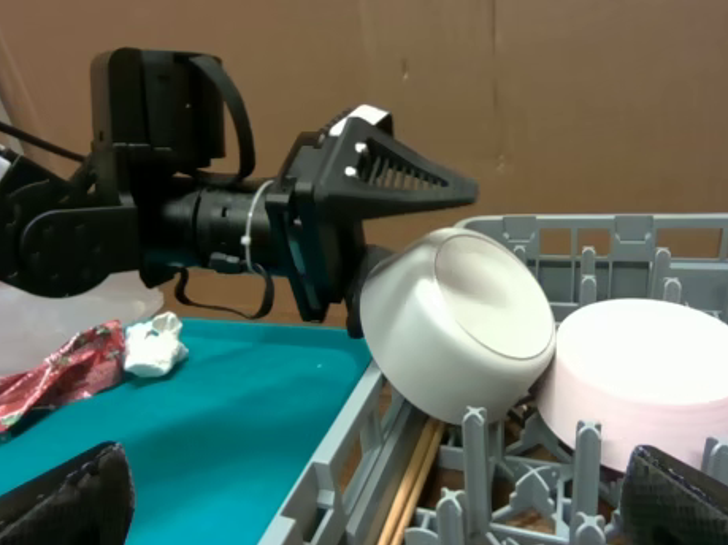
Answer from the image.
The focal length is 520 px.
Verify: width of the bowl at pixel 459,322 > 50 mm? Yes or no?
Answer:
Yes
